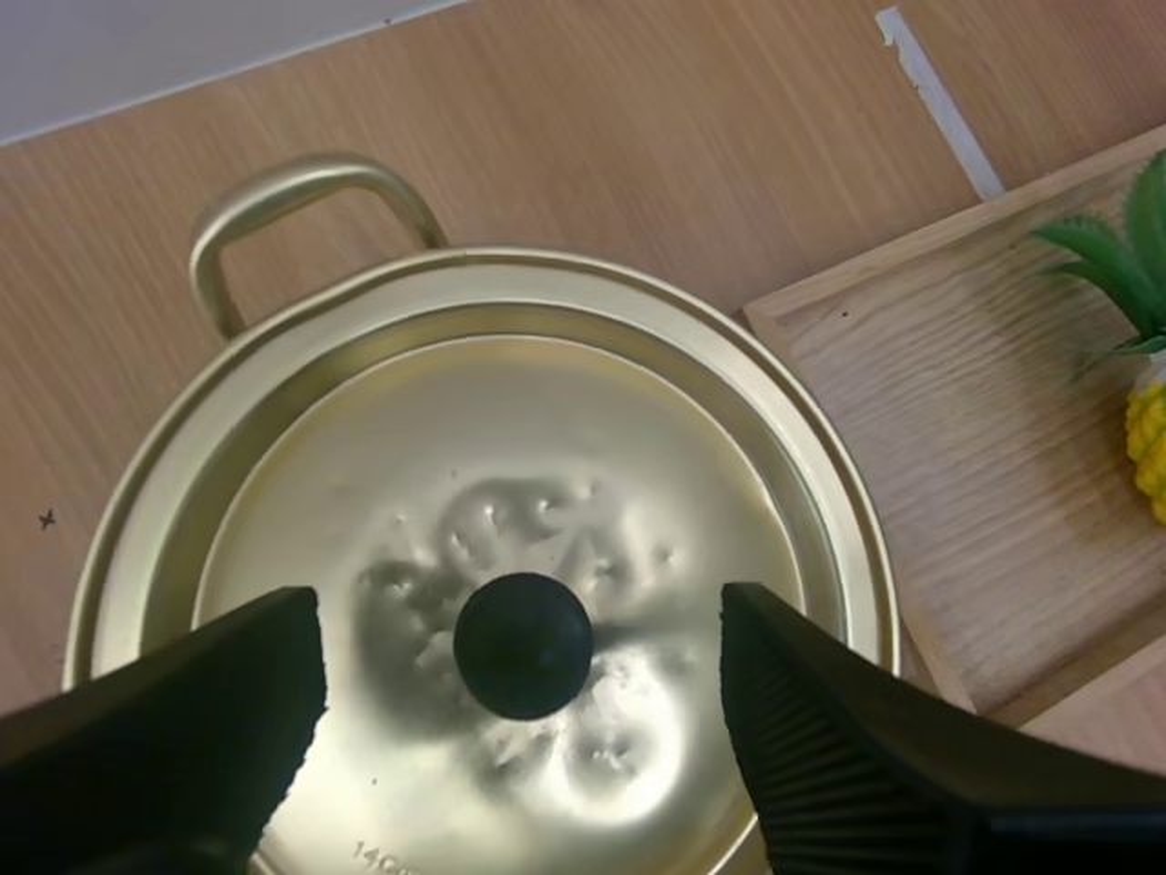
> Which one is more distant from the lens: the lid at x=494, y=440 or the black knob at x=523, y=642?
the lid
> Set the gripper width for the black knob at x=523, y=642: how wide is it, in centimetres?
roughly 2.5 centimetres
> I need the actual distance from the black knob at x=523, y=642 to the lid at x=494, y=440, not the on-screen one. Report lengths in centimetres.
roughly 4.8 centimetres
